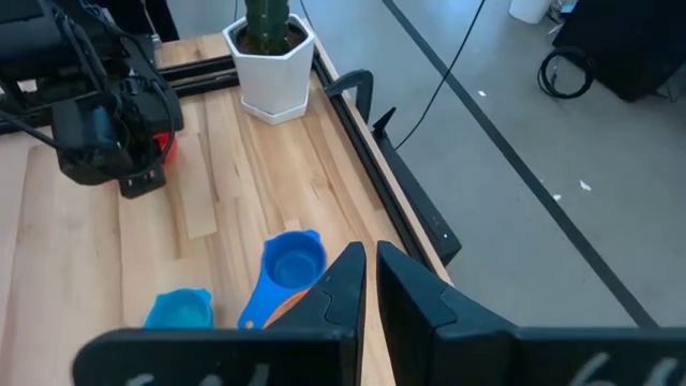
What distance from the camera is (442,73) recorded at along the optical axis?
2.098 metres

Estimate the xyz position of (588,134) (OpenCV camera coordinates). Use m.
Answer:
(1.374, -0.325, 1.874)

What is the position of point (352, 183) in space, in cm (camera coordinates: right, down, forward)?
(2.2, -1.6, 57.4)

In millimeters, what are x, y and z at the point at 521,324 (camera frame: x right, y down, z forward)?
(699, 499, 1308)

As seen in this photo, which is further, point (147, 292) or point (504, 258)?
point (504, 258)

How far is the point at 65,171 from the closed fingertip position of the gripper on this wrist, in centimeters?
35.7

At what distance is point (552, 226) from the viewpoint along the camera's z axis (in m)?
1.546

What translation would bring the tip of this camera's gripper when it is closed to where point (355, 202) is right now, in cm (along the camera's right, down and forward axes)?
(1.6, -0.5, 44.6)

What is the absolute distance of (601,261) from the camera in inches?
57.74

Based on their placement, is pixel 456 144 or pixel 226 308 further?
pixel 456 144

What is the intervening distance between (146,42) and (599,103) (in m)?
2.356

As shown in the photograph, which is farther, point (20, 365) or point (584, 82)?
point (584, 82)

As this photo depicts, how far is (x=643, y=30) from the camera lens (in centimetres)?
179.1

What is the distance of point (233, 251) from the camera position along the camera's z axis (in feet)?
1.640

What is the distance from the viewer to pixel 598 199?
1.639 meters

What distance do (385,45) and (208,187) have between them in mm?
1992

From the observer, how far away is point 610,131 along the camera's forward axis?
1.897 meters

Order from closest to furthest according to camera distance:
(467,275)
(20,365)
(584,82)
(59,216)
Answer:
(20,365) → (59,216) → (467,275) → (584,82)

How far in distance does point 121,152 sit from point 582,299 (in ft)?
5.387

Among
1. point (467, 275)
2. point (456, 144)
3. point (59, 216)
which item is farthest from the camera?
point (456, 144)

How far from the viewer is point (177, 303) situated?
431 mm

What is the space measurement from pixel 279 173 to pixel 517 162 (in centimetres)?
154.2

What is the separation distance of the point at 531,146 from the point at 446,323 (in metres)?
2.027

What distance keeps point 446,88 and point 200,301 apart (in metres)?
1.944

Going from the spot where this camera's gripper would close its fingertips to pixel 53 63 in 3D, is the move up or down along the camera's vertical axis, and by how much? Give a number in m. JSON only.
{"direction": "up", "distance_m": 0.137}

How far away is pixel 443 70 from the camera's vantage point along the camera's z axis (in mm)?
2111

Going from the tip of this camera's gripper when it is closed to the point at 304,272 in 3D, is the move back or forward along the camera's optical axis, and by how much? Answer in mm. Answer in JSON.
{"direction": "forward", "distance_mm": 373}
